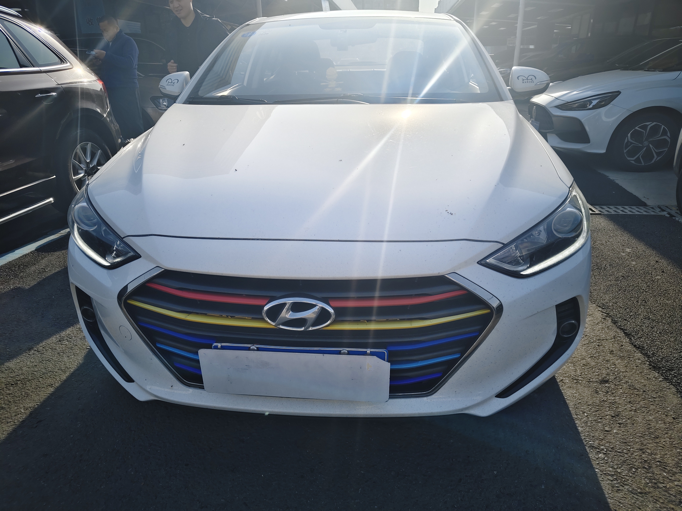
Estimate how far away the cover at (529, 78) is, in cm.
233.7
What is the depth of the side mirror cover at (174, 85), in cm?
249.9
